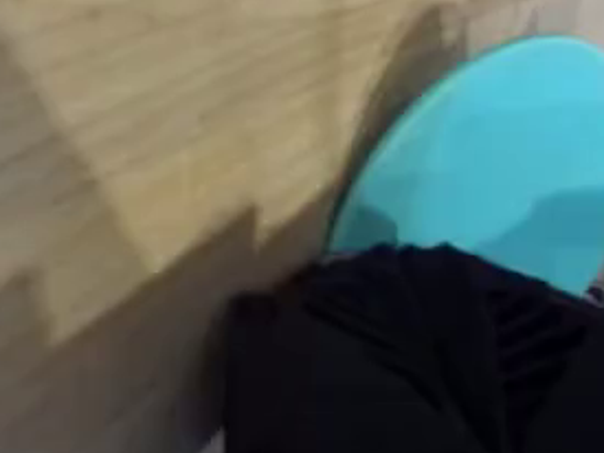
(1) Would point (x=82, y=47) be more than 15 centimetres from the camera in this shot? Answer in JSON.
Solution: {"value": false}
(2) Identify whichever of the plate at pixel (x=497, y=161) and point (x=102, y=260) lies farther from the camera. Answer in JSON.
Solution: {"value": "plate at pixel (x=497, y=161)"}
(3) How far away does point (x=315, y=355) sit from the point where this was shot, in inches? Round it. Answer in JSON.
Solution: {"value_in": 6}
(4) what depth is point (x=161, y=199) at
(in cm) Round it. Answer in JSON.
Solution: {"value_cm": 12}
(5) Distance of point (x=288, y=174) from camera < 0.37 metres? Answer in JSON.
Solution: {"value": true}
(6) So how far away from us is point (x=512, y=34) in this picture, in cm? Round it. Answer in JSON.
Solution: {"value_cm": 30}
